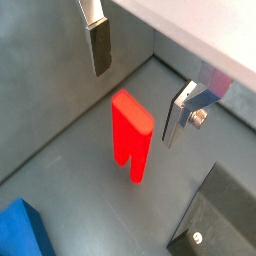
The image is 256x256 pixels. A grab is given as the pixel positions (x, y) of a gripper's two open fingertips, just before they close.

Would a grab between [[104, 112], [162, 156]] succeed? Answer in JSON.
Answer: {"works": true}

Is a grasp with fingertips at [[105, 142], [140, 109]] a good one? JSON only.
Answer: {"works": true}

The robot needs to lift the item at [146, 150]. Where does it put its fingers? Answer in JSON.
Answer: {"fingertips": [[98, 127], [163, 138]]}

